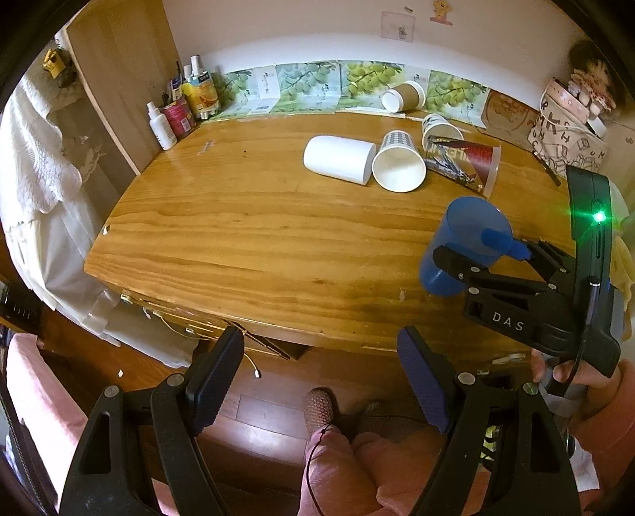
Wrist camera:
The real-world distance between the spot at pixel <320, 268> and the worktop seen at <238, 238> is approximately 11 centimetres.
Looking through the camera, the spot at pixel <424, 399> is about 8 centimetres away.
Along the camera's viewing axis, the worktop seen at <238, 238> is 30 centimetres out.
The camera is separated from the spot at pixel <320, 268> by 27 centimetres.
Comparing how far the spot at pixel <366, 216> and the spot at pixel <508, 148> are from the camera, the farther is the spot at pixel <508, 148>.
